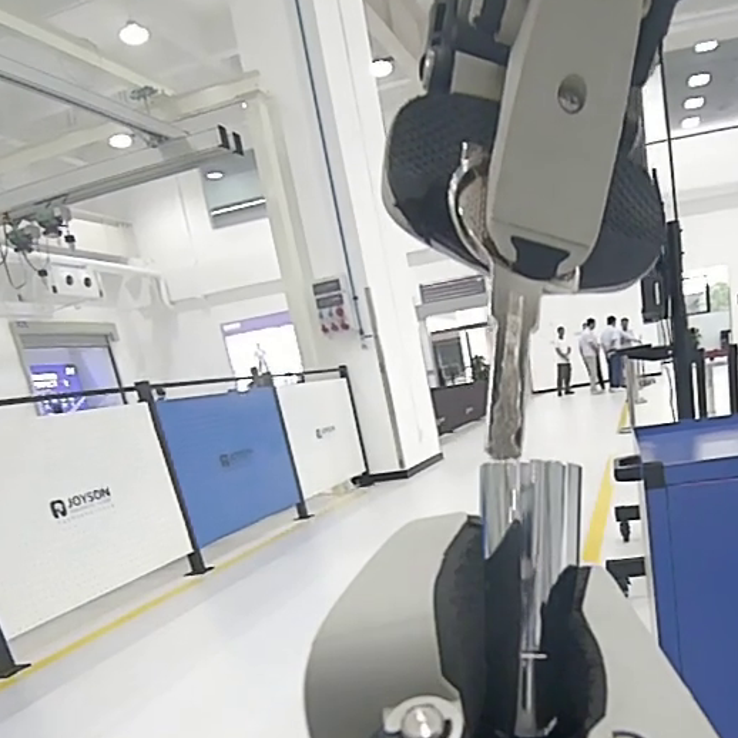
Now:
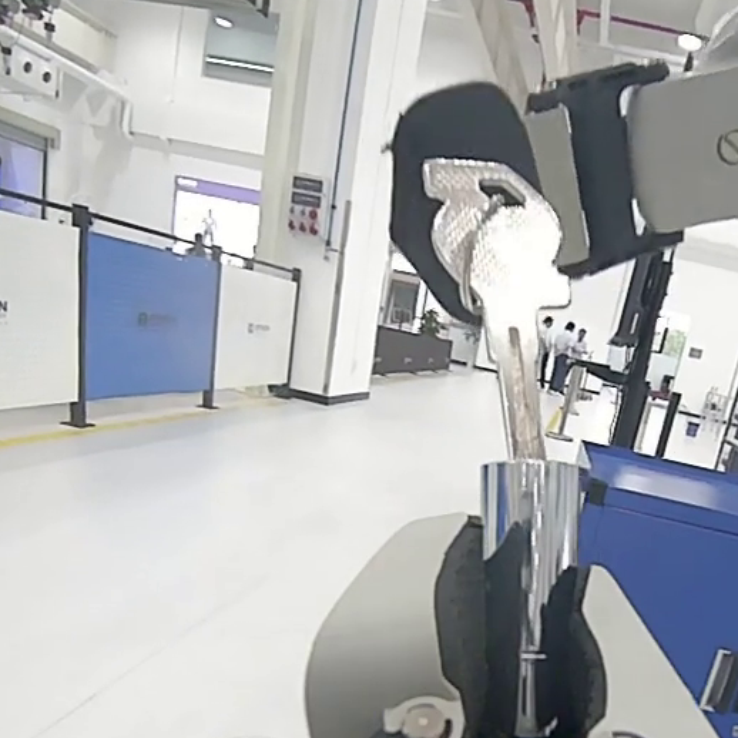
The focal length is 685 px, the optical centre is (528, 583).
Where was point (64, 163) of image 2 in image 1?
[127, 349]
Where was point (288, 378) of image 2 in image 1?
[366, 466]
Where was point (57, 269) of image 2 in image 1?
[141, 444]
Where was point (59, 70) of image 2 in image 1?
[95, 272]
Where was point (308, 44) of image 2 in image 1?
[285, 162]
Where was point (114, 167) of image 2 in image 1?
[168, 337]
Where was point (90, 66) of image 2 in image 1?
[119, 258]
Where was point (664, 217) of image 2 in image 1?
moved
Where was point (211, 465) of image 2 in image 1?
[320, 568]
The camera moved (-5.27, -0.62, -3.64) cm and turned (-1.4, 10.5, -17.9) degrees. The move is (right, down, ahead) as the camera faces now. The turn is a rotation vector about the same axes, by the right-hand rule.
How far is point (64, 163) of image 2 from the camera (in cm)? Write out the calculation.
Match in image 1: (127, 349)
Lens distortion: too large to triangulate
Depth ≈ 541.0 cm
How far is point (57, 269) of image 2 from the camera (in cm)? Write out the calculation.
Match in image 1: (141, 444)
Lens distortion: too large to triangulate
Depth ≈ 338.0 cm
